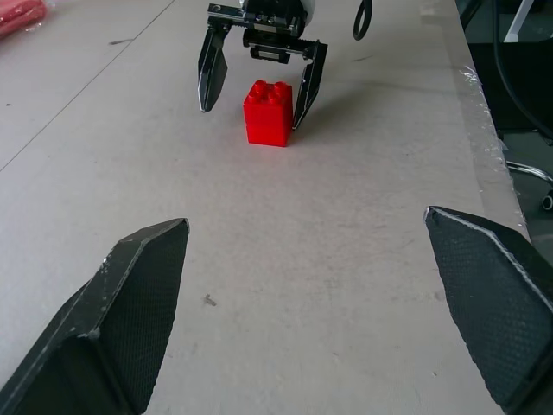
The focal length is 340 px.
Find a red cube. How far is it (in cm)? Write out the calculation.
Pixel: (266, 111)
Edge pixels: (267, 82), (267, 145)
Size in pixels = 145 - 82 = 63 px
Actual size ≈ 4.7 cm
Distance = focal length * actual size / size in pixels = 340 * 4.7 / 63 = 25.4 cm
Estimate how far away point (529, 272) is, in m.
0.062
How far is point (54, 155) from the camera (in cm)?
28.1
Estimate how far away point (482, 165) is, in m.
0.233
